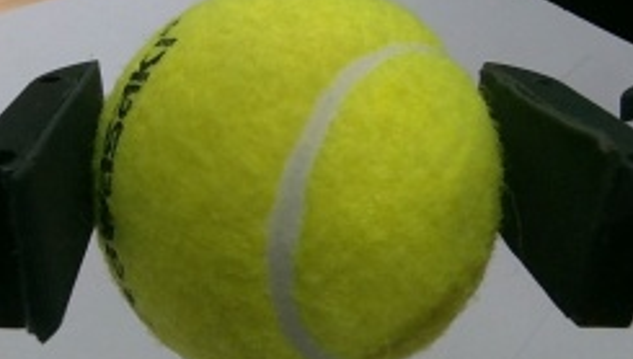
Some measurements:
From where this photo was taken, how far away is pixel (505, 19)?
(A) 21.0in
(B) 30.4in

(A)

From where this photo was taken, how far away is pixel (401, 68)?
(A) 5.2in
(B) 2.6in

(B)

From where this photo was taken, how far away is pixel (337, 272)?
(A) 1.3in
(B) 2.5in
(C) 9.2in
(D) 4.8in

(B)

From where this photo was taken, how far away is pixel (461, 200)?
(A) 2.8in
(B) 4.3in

(A)

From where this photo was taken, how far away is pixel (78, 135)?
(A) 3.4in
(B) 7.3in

(A)

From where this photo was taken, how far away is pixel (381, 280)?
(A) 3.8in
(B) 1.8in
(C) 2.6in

(C)

